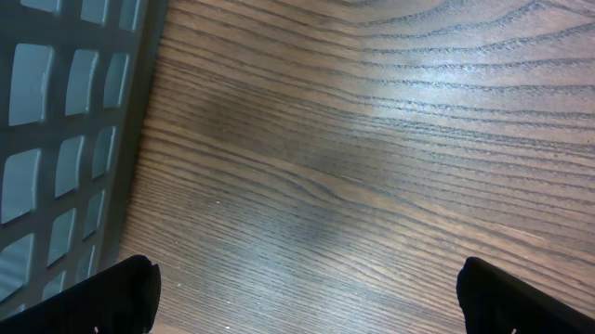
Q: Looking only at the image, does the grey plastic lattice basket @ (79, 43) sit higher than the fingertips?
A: Yes.
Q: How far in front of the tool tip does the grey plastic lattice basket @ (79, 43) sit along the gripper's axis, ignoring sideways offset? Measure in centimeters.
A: Approx. 4.4 centimeters.
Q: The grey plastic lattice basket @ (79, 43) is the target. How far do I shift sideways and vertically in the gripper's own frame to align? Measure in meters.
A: Shift 0.077 meters left and 0.065 meters up.
